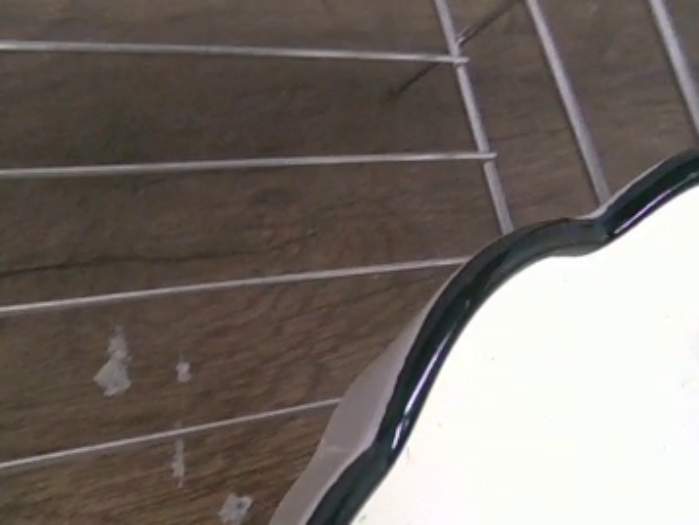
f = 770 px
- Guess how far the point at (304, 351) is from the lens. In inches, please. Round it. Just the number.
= 8
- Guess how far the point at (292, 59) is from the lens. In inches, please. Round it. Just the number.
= 9
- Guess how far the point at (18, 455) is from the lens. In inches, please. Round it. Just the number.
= 6
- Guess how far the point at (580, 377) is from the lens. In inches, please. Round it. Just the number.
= 5
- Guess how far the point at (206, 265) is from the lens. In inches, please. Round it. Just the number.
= 8
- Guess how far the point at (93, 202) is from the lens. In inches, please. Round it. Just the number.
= 7
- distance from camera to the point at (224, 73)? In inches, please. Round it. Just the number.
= 9
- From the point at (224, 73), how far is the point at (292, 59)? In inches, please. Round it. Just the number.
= 1
